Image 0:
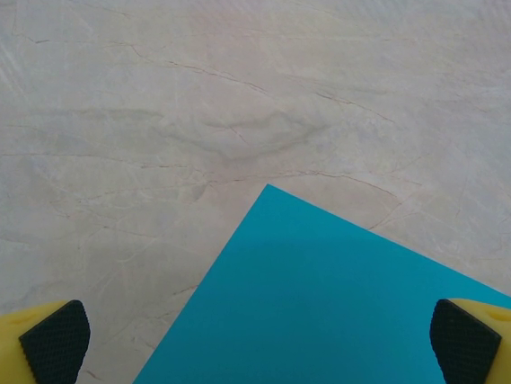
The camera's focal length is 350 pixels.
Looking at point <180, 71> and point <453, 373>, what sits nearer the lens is point <453, 373>.
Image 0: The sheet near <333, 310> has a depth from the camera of six inches.
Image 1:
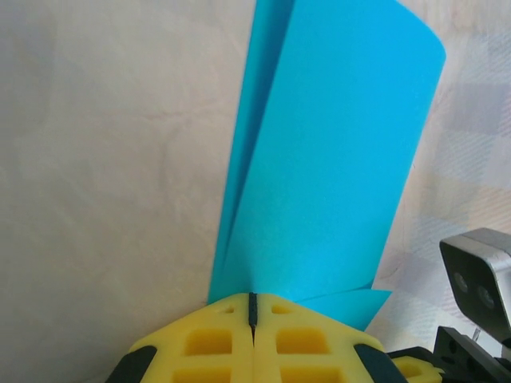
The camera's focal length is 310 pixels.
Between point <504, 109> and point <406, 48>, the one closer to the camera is point <406, 48>.
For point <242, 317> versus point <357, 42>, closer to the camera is point <242, 317>.
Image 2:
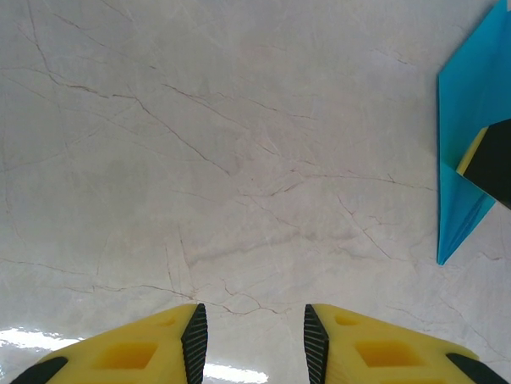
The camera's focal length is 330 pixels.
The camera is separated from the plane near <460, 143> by ten inches.
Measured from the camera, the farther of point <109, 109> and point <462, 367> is point <109, 109>.
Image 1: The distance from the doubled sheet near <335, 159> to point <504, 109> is nine inches.
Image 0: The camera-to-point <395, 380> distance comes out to five inches.
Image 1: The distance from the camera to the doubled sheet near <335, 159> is four inches.
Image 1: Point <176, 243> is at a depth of three inches.
